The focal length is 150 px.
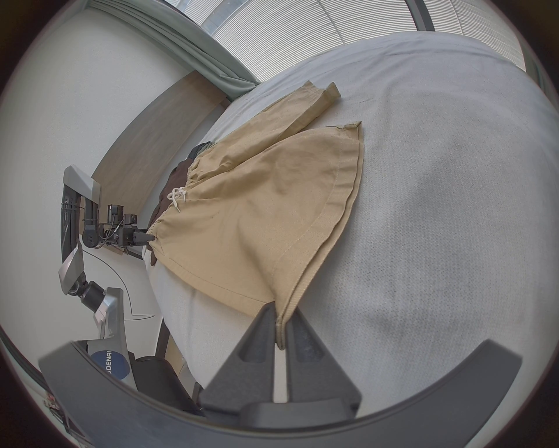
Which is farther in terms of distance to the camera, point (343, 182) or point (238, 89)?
point (238, 89)

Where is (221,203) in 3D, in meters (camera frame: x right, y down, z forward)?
(-0.097, -0.037, 0.246)

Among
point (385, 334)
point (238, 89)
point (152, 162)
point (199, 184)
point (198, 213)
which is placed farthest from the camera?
point (238, 89)

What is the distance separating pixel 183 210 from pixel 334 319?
332 millimetres

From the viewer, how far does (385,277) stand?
3.43 inches

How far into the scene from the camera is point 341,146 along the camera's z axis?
0.467 ft

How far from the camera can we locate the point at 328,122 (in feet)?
0.638

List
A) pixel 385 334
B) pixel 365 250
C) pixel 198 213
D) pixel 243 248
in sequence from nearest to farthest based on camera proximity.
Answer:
pixel 385 334, pixel 365 250, pixel 243 248, pixel 198 213

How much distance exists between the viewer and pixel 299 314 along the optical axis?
0.243 feet

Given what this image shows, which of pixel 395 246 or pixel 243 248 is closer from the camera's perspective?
pixel 395 246

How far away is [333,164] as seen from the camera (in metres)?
0.142

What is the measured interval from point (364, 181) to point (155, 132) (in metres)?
1.230

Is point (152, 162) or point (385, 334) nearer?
point (385, 334)

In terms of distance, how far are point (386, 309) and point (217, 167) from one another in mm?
334

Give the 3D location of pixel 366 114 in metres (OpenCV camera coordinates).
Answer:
(0.118, -0.148, 0.158)

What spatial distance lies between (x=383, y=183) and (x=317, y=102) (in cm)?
17.9

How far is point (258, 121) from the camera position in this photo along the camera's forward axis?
32.4cm

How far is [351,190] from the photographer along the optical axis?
120mm

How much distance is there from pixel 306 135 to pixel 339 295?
17.4cm

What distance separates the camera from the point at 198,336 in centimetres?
16.8

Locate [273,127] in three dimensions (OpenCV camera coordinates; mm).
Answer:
(-10, -186, 259)

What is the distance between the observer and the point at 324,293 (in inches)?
4.26

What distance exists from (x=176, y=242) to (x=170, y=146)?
97.2 cm
